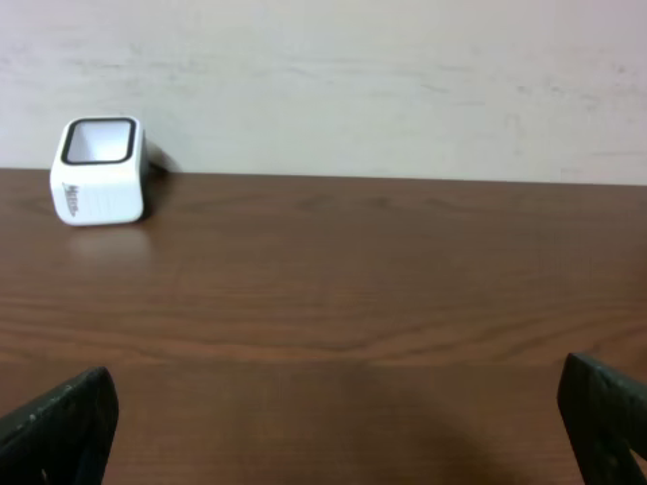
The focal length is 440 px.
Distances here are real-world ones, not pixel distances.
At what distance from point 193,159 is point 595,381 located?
589 mm

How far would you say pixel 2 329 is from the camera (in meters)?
0.340

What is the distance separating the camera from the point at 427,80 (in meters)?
0.549

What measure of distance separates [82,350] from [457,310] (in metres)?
0.297

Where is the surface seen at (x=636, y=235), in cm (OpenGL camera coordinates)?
(36.2, 0.9, -49.5)

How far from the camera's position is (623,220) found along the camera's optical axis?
527 mm

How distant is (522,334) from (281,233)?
0.840ft

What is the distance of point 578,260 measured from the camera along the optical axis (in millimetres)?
446

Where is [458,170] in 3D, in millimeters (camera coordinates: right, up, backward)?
(190, 101, -609)

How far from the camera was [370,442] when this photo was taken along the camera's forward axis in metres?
0.265

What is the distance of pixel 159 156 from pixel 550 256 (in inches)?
19.89

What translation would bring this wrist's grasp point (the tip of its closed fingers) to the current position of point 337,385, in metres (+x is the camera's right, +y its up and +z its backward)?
(0.009, -0.064, -0.206)

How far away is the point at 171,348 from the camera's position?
0.328 meters

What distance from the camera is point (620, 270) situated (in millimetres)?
434

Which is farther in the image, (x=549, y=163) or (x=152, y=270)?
(x=549, y=163)

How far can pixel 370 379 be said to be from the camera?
0.307m

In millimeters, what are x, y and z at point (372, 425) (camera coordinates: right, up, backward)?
(31, -115, -275)

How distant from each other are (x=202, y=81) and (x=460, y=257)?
1.249 feet

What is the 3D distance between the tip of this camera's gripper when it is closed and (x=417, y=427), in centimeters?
20.5

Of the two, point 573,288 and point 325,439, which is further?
point 573,288

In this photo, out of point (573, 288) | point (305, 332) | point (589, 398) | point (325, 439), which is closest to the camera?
point (589, 398)

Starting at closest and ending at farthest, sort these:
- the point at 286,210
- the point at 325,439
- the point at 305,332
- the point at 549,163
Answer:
1. the point at 325,439
2. the point at 305,332
3. the point at 286,210
4. the point at 549,163

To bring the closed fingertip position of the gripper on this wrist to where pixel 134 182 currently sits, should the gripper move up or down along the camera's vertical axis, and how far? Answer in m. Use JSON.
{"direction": "up", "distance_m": 0.097}

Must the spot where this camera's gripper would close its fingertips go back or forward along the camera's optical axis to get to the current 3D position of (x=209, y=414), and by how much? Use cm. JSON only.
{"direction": "forward", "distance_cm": 18.4}

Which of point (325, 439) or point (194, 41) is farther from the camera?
point (194, 41)

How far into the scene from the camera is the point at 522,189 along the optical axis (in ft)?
1.946

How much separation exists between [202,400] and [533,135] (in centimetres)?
52.9
